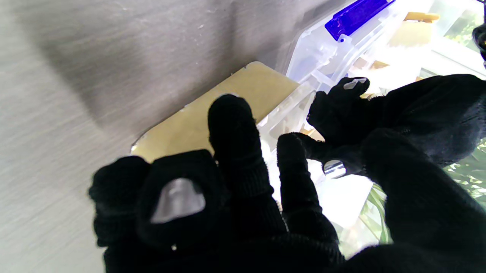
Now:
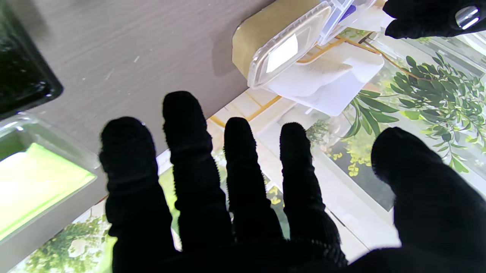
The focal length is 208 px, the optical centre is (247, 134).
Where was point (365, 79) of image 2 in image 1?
hidden
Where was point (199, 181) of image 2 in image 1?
moved
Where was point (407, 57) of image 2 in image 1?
hidden
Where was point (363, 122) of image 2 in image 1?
hidden
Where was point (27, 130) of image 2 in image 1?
out of view
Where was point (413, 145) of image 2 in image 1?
on the gripper
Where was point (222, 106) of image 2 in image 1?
hidden
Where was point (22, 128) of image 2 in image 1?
out of view
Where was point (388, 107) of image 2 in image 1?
hidden
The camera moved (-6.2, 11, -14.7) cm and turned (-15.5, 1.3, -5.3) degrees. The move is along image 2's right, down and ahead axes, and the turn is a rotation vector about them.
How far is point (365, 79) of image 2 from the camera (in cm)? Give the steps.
Match in image 1: hidden, so can't triangulate
Depth ≈ 56.5 cm
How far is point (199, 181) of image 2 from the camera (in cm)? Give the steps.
Match in image 1: it moved, so can't triangulate
Depth ≈ 8.5 cm
